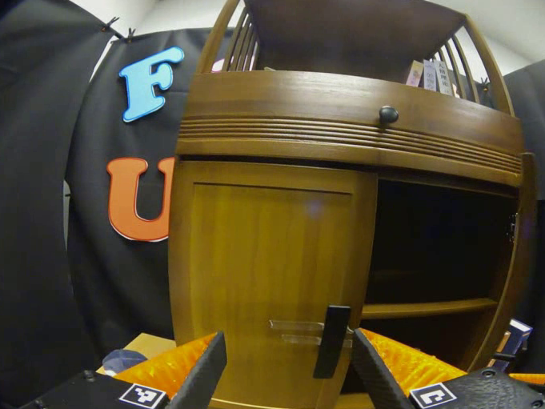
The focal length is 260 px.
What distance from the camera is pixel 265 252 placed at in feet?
1.00

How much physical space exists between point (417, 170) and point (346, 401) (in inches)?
19.40

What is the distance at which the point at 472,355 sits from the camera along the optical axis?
0.28 metres

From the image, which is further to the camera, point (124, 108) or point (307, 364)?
point (124, 108)

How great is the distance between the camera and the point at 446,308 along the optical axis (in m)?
0.30

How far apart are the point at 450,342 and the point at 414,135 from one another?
1.609 feet

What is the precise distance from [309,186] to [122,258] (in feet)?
2.37

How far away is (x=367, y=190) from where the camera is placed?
0.967ft

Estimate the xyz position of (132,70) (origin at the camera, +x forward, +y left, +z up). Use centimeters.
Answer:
(72.7, 53.2, 57.1)

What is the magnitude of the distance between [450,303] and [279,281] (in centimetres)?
28.7

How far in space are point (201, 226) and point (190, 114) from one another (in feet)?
0.55

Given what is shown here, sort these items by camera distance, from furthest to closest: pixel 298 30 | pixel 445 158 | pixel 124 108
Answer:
pixel 124 108, pixel 298 30, pixel 445 158

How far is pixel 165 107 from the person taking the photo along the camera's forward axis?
2.463 feet

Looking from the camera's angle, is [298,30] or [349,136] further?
[298,30]

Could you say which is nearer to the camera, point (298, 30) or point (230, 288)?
point (230, 288)

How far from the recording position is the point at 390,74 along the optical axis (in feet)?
2.31

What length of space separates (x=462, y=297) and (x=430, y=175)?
26.4 centimetres

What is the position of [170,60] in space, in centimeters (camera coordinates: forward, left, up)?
(75.8, 38.9, 61.0)

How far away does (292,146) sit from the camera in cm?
29.3

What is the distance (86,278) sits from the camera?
0.69m

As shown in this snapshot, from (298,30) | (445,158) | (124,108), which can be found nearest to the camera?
(445,158)

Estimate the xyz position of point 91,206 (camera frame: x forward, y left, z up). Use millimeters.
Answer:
(697, 602, 7)

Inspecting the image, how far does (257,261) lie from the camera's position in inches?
12.08
